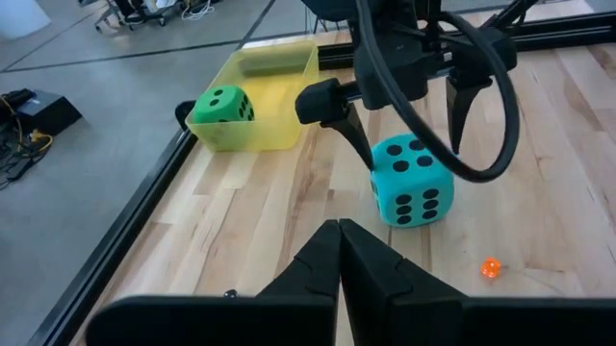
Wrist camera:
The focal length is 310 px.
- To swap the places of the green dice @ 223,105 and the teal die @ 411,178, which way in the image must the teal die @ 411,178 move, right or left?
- Left
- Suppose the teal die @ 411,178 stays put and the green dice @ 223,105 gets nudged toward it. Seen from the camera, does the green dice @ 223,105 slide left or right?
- Right
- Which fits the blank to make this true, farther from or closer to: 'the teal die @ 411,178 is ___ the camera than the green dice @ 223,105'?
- Closer to
